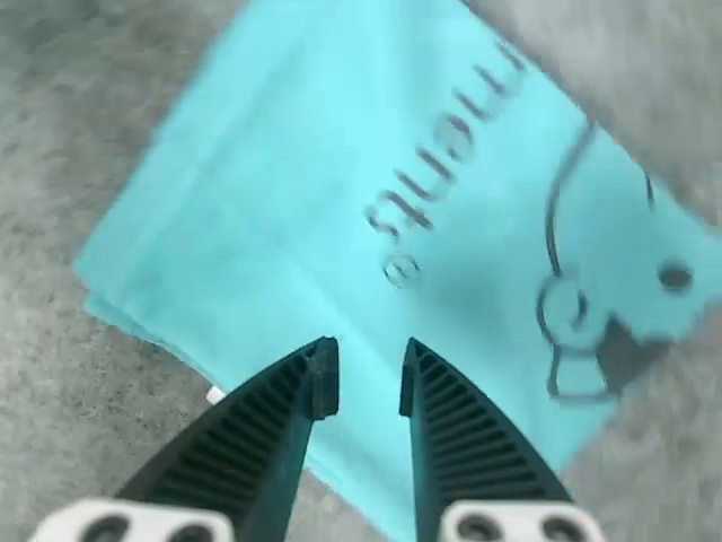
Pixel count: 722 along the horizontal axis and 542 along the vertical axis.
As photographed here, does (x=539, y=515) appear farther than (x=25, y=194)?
No

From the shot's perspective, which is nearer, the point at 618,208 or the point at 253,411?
the point at 253,411

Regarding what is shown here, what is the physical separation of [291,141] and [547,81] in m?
0.085

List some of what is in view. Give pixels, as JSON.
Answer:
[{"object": "tag", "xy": [213, 395]}]

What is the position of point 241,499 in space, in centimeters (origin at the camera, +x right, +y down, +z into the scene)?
(-2.1, 3.6, 8.1)

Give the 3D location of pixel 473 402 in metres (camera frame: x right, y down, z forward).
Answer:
(0.021, 0.027, 0.106)

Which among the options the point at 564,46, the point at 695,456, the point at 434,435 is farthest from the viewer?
the point at 695,456

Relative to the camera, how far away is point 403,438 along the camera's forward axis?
0.621ft

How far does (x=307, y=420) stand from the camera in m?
0.115

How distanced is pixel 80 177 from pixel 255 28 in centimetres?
7.7

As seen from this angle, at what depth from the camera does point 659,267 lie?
0.174 m

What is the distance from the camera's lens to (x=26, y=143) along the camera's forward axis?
0.559ft

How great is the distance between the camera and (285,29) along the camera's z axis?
0.162m

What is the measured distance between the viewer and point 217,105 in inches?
6.56

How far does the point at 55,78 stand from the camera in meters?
0.165

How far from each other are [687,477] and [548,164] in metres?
0.129

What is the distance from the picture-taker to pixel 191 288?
0.179 meters

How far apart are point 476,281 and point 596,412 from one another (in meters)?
0.066
